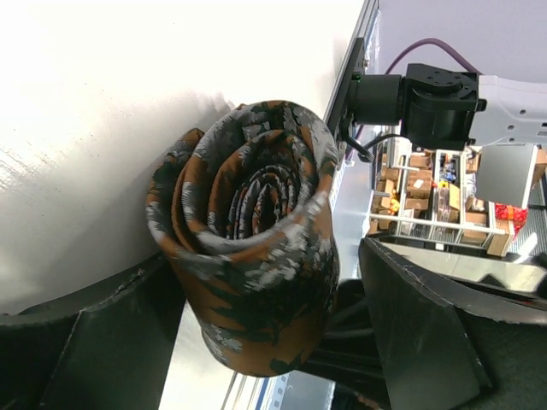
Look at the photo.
whether point x=209, y=284 is farther from the viewer than point x=375, y=52
Answer: No
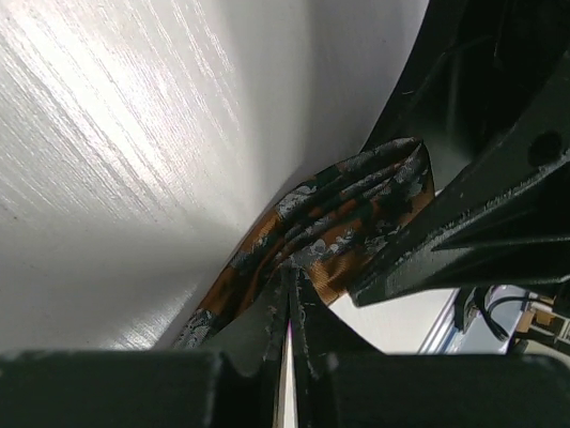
whether point x=129, y=180 is farther from the viewer than point x=405, y=147
Answer: No
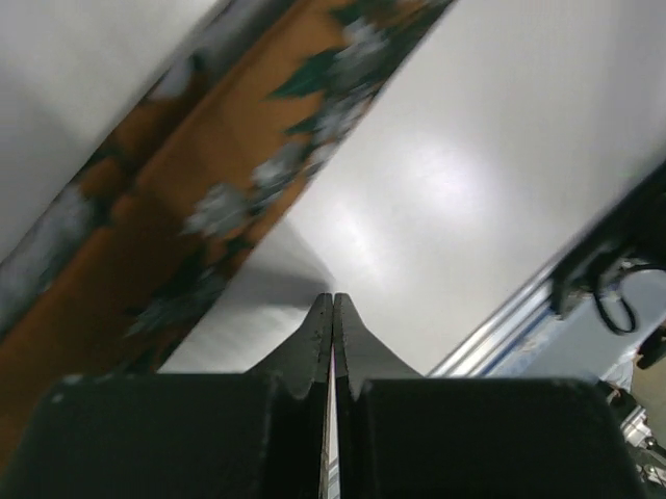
whether point x=179, y=280 is farther from the viewer than point x=629, y=210
Answer: No
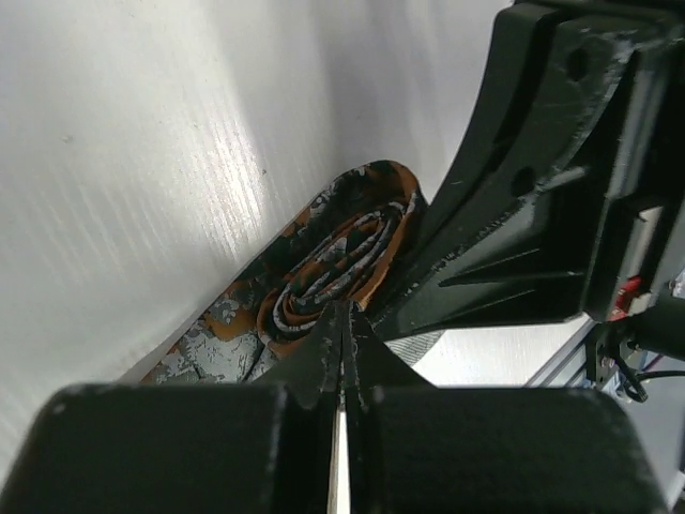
whether point x=315, y=349 is farther from the viewer than point x=558, y=353
Answer: No
